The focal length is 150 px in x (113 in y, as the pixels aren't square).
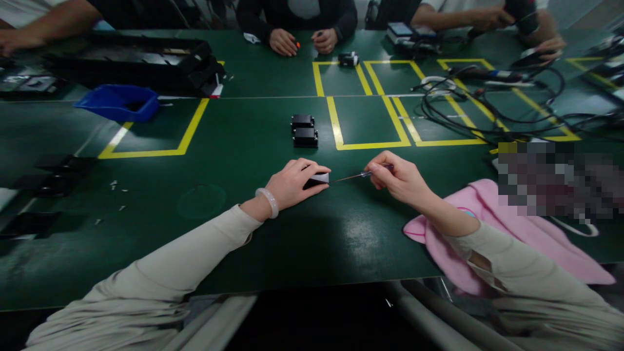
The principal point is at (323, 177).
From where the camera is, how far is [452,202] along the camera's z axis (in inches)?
11.68

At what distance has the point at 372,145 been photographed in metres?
0.384

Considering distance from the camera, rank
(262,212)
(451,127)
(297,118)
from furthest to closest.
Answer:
(451,127), (297,118), (262,212)

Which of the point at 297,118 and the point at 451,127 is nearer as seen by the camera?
the point at 297,118

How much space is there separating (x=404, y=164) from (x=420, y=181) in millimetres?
37

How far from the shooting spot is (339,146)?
377 mm

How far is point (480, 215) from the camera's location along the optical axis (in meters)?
0.288

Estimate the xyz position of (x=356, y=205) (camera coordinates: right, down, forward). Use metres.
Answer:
(0.066, 0.074, 0.311)

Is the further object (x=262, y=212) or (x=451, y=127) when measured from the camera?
(x=451, y=127)

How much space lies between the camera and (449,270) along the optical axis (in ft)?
0.781

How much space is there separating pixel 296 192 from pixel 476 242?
0.270 metres

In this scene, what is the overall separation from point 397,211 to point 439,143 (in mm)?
262

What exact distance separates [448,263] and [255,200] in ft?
1.102

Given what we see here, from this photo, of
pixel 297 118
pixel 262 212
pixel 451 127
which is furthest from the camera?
pixel 451 127

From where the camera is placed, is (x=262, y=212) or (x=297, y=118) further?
(x=297, y=118)

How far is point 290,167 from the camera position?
27.1 centimetres

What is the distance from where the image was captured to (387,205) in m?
0.315

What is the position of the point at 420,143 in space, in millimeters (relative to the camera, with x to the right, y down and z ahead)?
(245, -112, 391)

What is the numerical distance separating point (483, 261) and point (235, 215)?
35.7 centimetres

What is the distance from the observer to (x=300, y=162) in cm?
27.6

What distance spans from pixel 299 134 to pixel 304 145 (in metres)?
0.036

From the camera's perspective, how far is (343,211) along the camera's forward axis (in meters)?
0.308

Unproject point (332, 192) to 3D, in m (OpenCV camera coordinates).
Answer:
(0.018, 0.040, 0.314)
